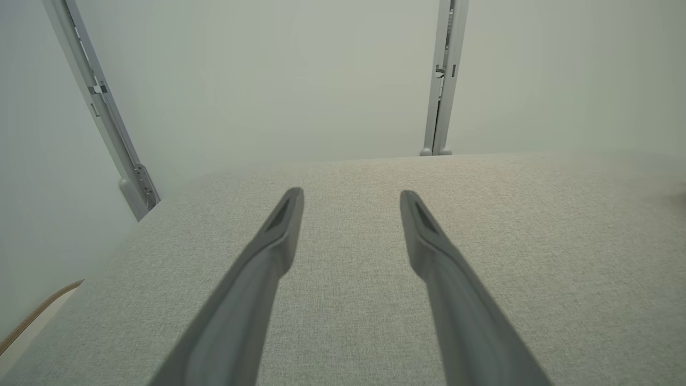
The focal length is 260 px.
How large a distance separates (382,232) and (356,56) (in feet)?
1.954

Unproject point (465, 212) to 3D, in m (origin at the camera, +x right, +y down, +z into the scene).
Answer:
(0.165, 0.037, 0.350)

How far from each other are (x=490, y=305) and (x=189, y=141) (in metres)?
0.962

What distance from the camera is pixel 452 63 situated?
756 millimetres

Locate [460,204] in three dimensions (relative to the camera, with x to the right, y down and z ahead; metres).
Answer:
(0.165, 0.028, 0.366)

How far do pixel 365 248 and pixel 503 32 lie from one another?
30.50 inches

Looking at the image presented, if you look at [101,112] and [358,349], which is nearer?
[358,349]

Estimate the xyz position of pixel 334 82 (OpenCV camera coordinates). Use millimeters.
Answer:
(-25, -304, 773)

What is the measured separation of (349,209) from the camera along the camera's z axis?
36.7 centimetres

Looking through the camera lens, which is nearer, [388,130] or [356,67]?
[356,67]

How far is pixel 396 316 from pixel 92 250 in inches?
31.54

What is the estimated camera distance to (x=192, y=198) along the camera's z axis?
1.441 ft

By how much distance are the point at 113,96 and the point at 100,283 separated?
0.721 m

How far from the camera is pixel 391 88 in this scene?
79.0cm

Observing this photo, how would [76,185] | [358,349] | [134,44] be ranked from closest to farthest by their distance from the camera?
1. [358,349]
2. [76,185]
3. [134,44]

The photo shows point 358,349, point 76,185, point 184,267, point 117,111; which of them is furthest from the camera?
point 117,111

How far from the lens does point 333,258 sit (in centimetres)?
29.4

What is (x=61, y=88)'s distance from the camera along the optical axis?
568 mm

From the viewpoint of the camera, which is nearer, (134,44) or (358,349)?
(358,349)

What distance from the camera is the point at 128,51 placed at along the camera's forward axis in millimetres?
699

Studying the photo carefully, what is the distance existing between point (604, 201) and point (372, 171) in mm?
343

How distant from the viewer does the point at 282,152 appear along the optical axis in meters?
0.880

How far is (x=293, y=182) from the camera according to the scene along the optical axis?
1.470 ft
